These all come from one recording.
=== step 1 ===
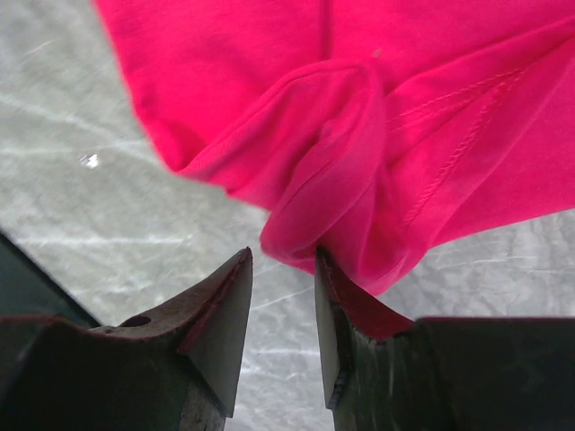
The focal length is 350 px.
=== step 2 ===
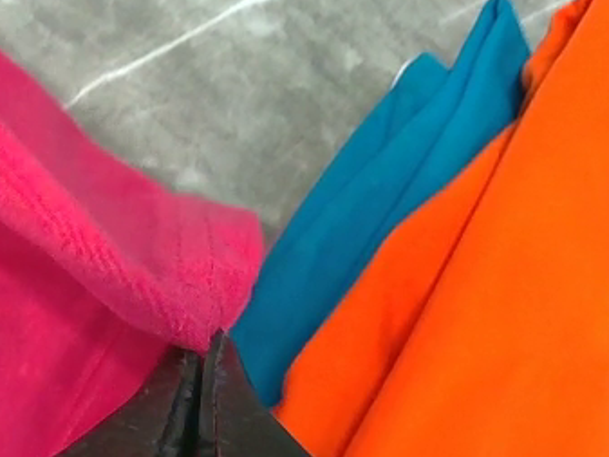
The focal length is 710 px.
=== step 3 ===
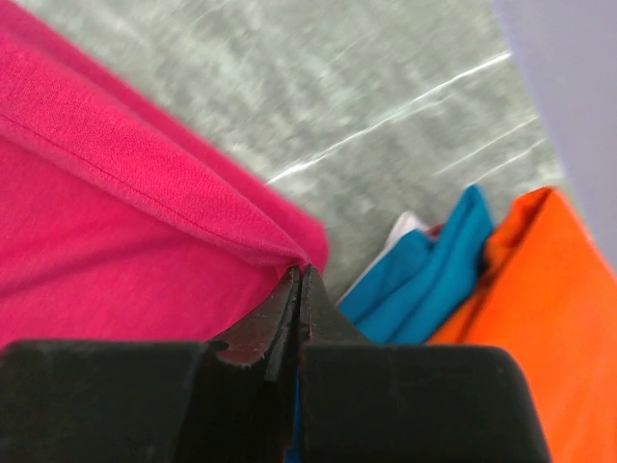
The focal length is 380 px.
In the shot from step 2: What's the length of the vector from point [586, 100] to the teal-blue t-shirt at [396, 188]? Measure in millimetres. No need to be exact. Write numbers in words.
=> sixty-three millimetres
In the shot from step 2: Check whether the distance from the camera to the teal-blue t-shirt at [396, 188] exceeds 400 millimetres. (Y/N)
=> N
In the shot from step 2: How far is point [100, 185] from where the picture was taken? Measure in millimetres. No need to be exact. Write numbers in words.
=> one hundred ninety-five millimetres
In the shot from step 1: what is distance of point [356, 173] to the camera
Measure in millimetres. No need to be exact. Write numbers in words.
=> one hundred twenty-nine millimetres
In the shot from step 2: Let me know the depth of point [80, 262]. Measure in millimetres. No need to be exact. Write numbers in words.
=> one hundred forty-four millimetres
